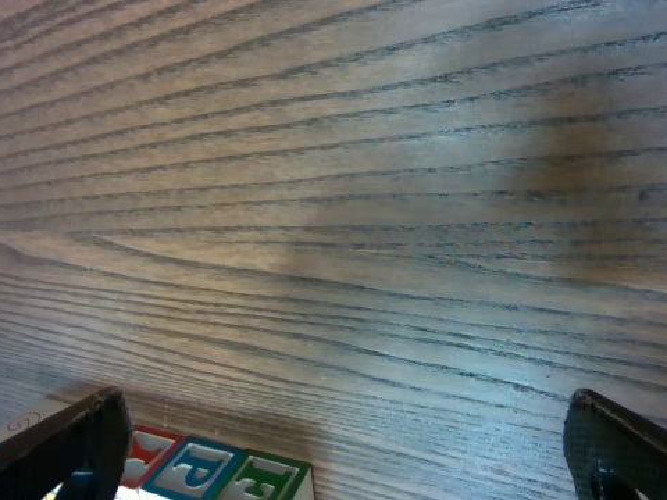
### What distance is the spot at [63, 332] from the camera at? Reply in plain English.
It's about 206mm away.

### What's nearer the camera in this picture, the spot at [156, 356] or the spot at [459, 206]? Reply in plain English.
The spot at [459, 206] is in front.

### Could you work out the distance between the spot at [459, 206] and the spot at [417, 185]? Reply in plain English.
Somewhere around 13mm.

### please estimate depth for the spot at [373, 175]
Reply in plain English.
Maybe 128mm.

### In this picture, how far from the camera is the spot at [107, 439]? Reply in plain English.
Roughly 88mm from the viewpoint.

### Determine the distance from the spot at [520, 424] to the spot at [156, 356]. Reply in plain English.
That's roughly 140mm.

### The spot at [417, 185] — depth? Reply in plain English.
The depth is 124mm.

